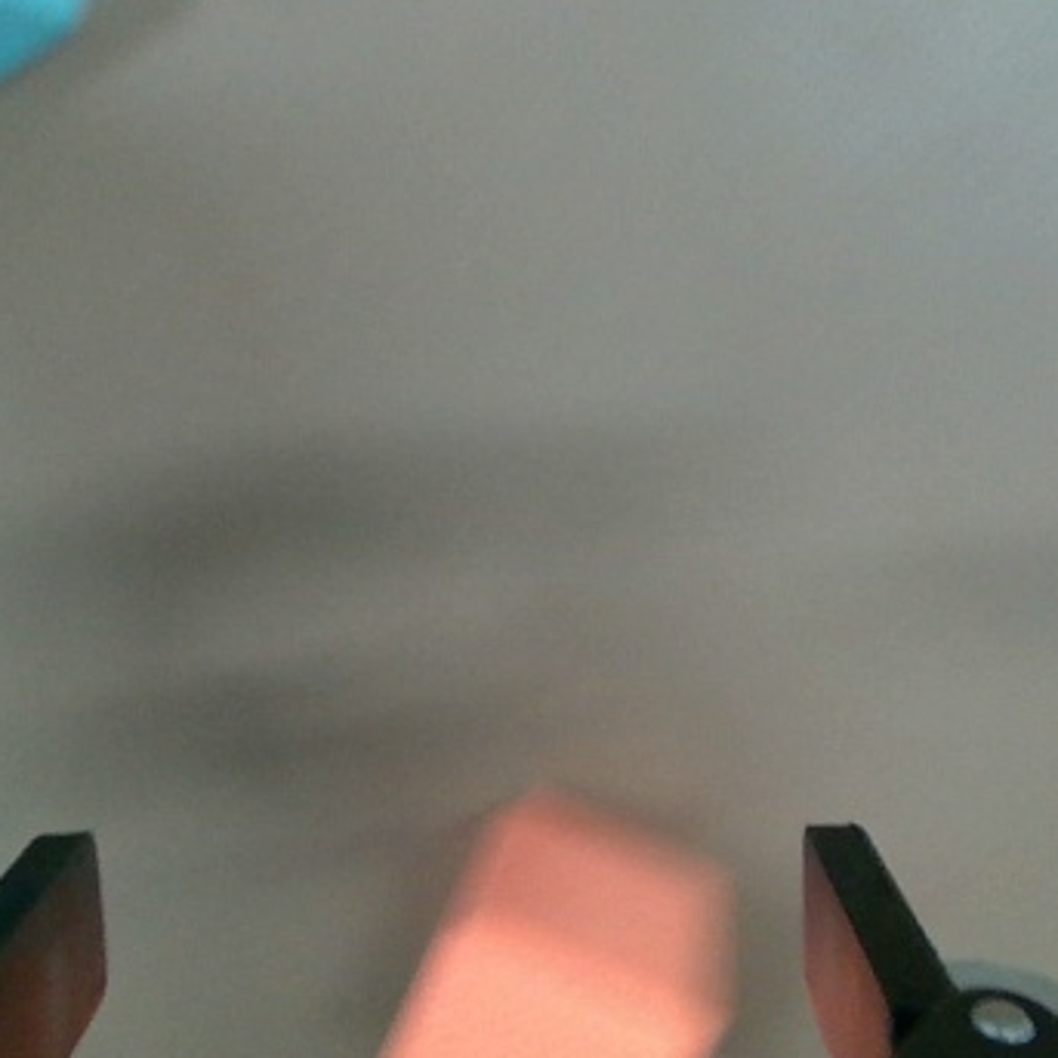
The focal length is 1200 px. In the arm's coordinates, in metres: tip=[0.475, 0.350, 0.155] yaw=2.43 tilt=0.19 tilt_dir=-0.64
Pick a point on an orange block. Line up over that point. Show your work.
Orange block: pixel (553, 1010)
Spot straight below the gripper: (599, 557)
Offset right in the image ≈ -0.003 m
Offset up in the image ≈ -0.088 m
Image right, in the arm's axes = (cos(yaw), sin(yaw)) = (cos(2.43), sin(2.43)) = (-0.757, 0.653)
Image up, in the arm's axes = (-sin(yaw), cos(yaw)) = (-0.653, -0.757)
Move = offset right × image right + offset up × image up = -0.003 × (-0.757, 0.653) + (-0.088) × (-0.653, -0.757) = (0.060, 0.065) m
New position = tip + move = (0.475, 0.350) + (0.060, 0.065) = (0.535, 0.415) m
Distance to move = √(0.060² + 0.065²) = 0.088 m
Already lined up (within 0.02 m)? 0.088 ≥ 0.02, so no
